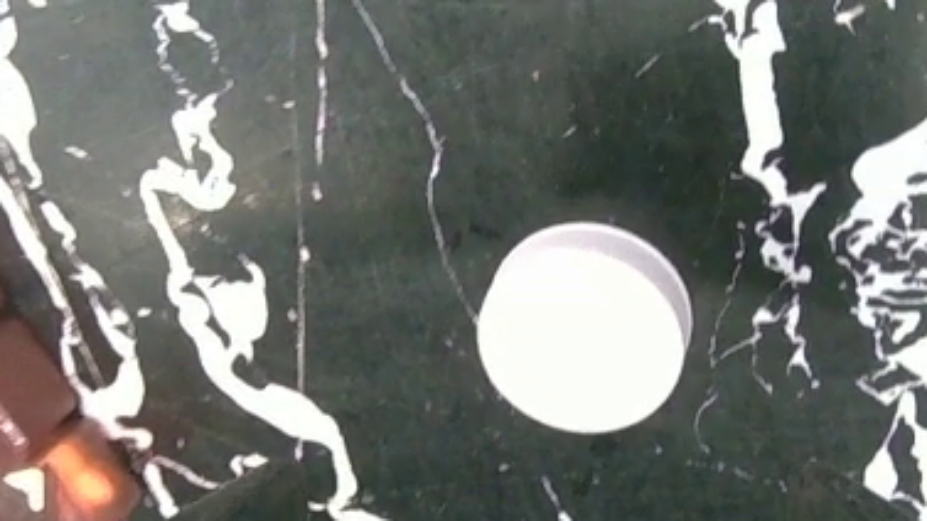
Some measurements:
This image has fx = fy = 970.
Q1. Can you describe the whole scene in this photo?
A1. A round white object, like a lid or shallow dish, sits on a dark green surface with white marble-like veins. Part of a dark reddish-brown item with a glowing orange spot shows at the lower left edge.

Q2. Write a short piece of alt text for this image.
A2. Round white object on dark green marble-patterned surface

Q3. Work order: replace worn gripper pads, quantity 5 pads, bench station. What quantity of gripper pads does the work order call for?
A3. The work order calls for 5 pads.

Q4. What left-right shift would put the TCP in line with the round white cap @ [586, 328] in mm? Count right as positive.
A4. 8

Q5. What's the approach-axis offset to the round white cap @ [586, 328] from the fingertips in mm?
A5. 37

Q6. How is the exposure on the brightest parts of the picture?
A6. The brightest white areas look washed out, with little detail left in them.

